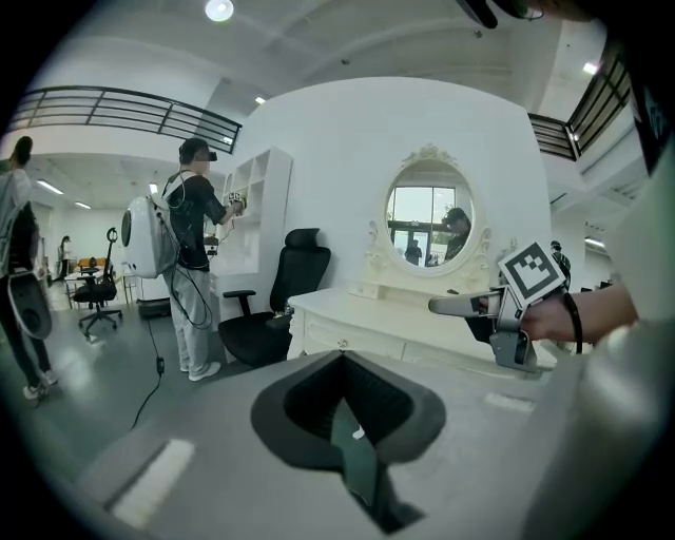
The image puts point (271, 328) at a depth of 67 cm.
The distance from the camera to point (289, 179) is 136 cm.
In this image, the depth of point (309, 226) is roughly 124 cm.
